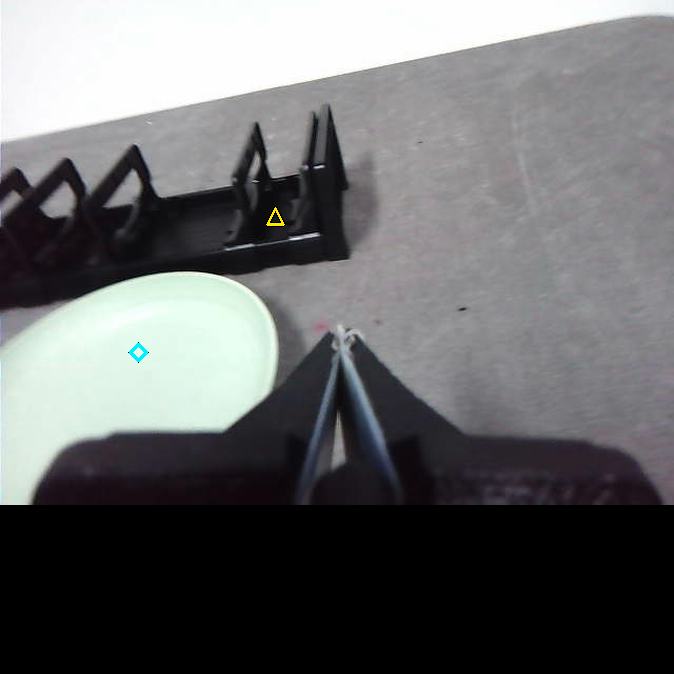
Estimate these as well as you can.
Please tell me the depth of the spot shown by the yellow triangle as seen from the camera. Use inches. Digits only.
16.1
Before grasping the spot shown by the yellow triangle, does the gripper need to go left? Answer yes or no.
yes
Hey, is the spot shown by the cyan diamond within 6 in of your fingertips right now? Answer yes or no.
no
